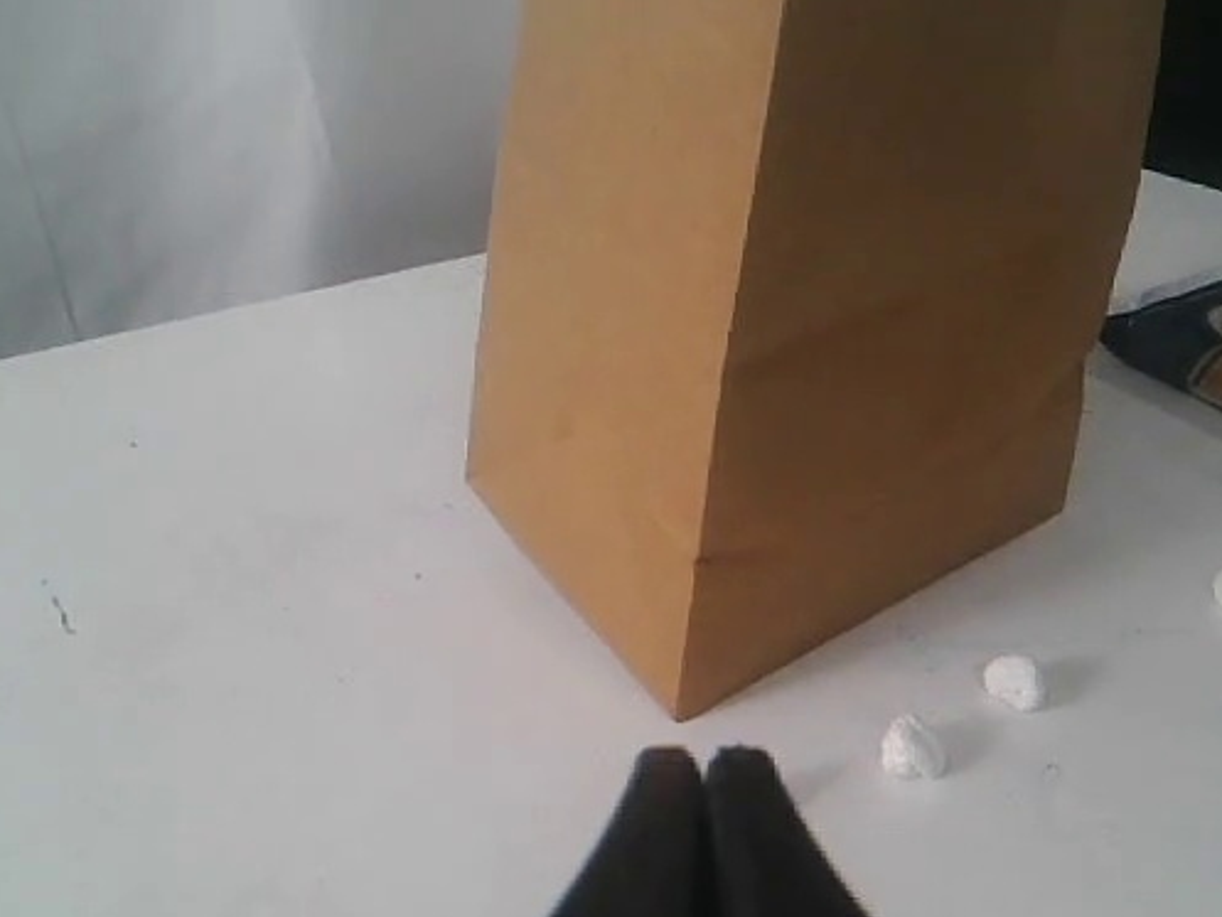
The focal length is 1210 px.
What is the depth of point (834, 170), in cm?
29.5
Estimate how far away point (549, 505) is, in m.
0.431
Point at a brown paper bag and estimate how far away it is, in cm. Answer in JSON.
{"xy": [812, 217], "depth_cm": 29.9}
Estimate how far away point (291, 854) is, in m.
0.351
